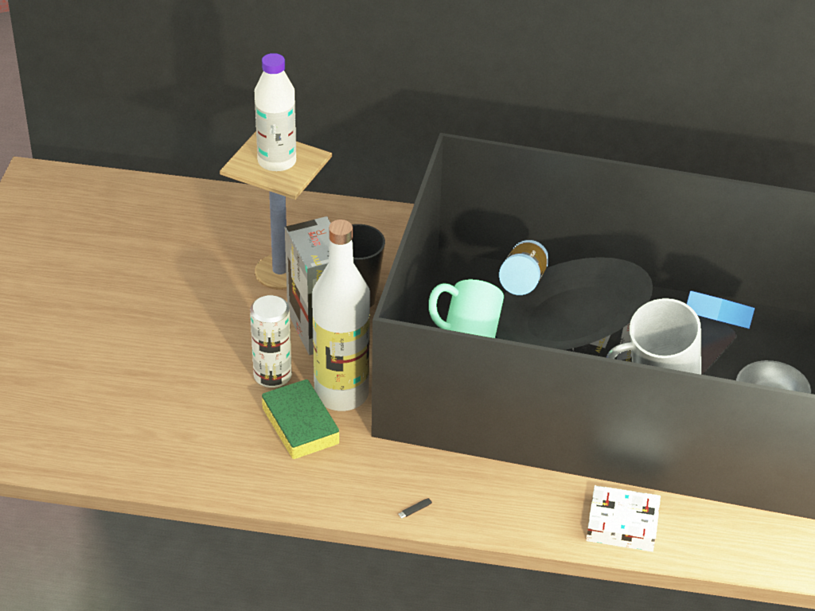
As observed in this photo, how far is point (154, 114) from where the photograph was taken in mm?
2886

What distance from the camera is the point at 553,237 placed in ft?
8.67

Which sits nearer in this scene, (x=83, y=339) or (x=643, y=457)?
(x=643, y=457)

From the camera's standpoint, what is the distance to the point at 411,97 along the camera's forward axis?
2.78 m

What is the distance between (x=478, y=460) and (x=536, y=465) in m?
0.08

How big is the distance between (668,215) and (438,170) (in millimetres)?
336

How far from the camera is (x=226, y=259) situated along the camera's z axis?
2.69 metres

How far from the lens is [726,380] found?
2.22m

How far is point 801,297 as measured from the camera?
8.570 ft

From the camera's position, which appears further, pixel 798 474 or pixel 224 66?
pixel 224 66

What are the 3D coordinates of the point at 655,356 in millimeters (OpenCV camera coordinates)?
(311, 63, 2250)

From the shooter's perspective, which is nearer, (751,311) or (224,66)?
(751,311)

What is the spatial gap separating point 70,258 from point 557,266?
733 mm

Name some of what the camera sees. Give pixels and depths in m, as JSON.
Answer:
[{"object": "plate", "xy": [575, 303], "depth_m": 2.459}, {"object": "mug", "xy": [469, 307], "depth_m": 2.354}]

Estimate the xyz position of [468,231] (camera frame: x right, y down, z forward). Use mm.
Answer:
(91, -110, 2674)

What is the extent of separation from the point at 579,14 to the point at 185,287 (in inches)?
27.71

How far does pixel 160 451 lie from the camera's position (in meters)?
2.41

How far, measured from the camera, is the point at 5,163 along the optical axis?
4.18 metres
